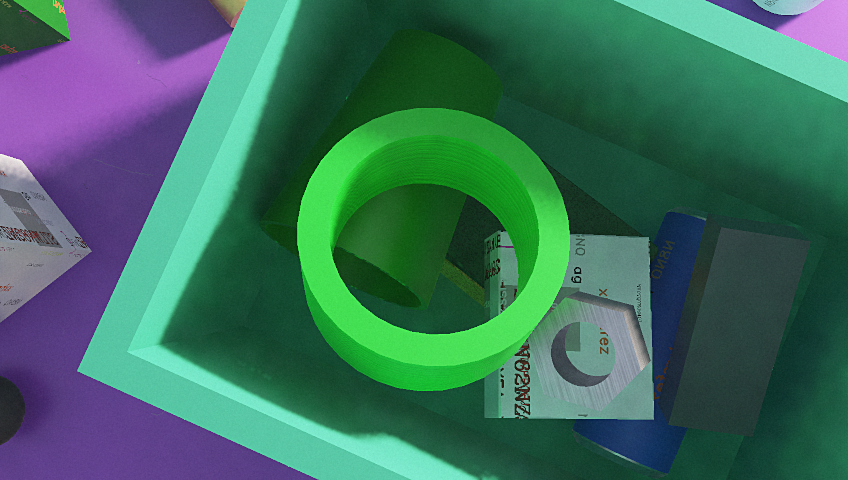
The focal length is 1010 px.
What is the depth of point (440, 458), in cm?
40.3
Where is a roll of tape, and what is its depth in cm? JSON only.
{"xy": [452, 164], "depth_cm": 39.8}
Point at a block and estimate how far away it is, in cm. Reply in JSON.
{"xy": [732, 324], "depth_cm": 46.2}
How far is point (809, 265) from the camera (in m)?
0.56
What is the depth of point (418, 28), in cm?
49.6
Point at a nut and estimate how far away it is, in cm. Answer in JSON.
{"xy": [558, 364], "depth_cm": 38.7}
